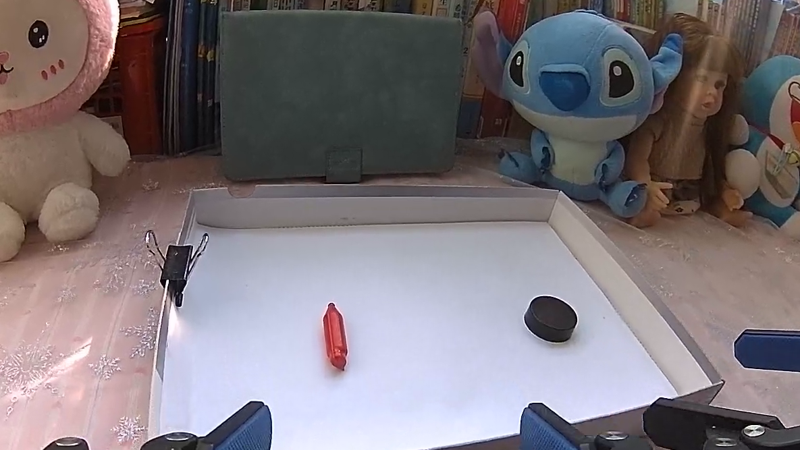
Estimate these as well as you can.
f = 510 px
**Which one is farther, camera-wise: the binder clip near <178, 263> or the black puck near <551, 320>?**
The black puck.

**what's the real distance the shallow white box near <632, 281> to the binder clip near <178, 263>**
29.8 centimeters.

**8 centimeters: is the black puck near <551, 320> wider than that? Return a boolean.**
False

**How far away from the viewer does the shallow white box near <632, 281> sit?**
33.1 centimeters.

